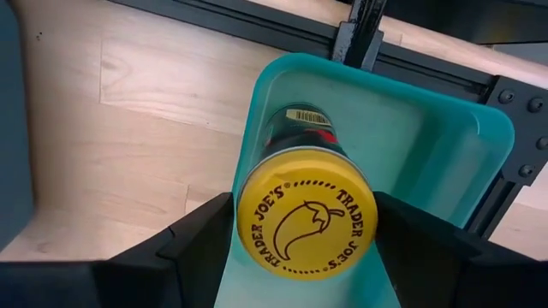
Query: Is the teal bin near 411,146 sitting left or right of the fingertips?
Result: right
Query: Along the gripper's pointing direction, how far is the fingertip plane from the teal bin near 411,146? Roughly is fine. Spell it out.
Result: nine centimetres
